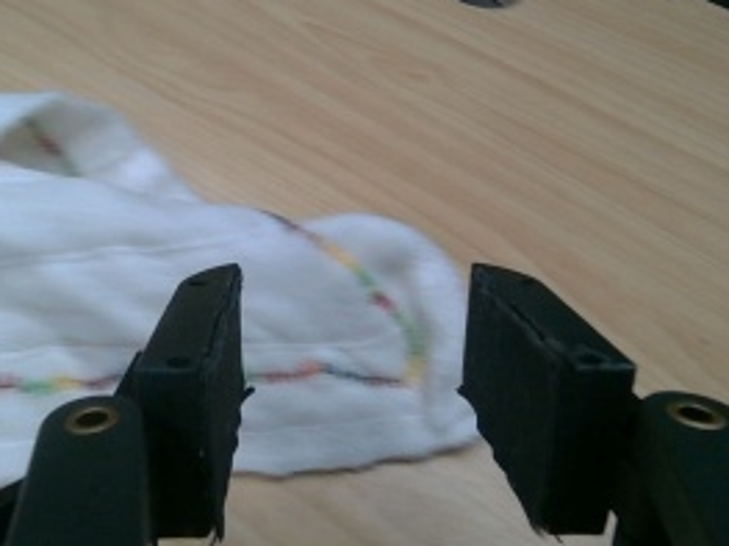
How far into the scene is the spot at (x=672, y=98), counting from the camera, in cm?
Close to 30.7 cm.
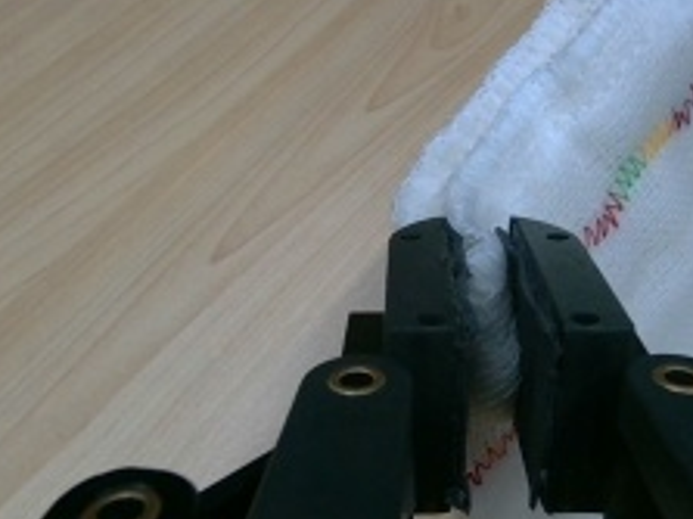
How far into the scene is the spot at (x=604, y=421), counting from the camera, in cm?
Close to 7.6 cm.
